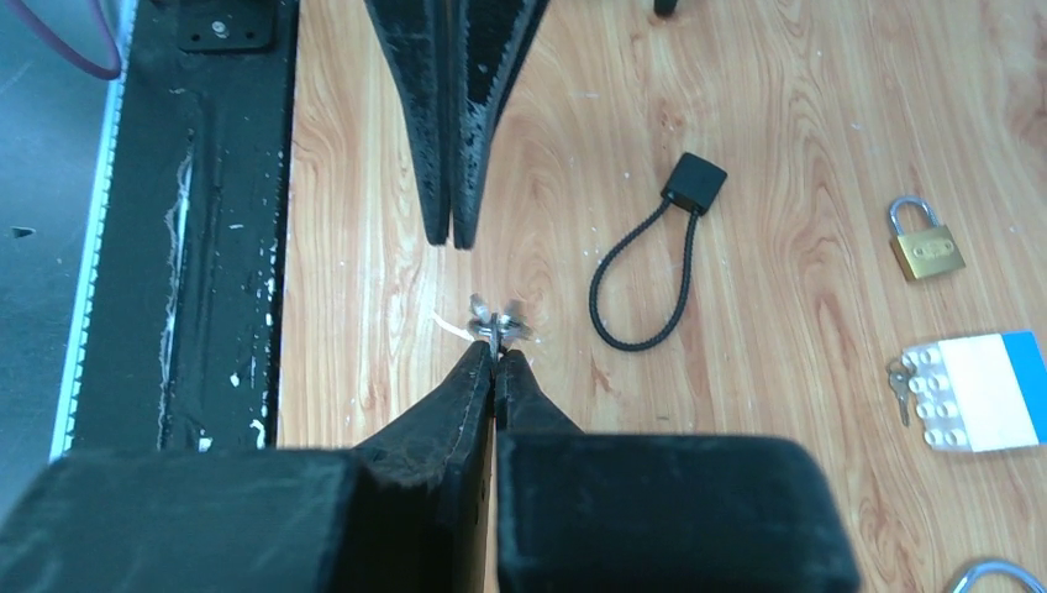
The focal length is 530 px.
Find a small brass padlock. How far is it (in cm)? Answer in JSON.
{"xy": [929, 256], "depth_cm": 34.7}
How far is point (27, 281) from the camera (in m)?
0.347
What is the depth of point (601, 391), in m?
0.335
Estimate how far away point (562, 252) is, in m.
0.358
